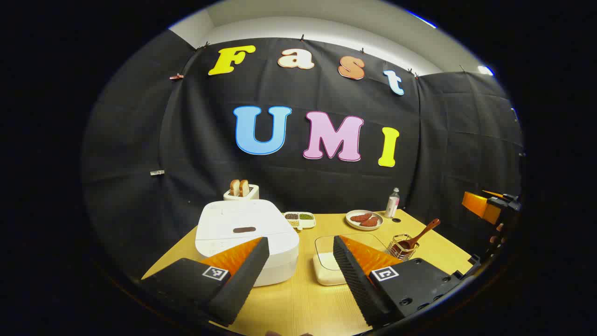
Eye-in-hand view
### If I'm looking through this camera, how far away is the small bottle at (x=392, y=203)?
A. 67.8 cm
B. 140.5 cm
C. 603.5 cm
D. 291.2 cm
A

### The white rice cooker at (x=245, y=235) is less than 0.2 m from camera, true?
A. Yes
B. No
B

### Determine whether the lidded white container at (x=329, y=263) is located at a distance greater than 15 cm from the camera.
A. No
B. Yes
B

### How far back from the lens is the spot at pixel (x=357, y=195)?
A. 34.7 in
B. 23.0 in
A

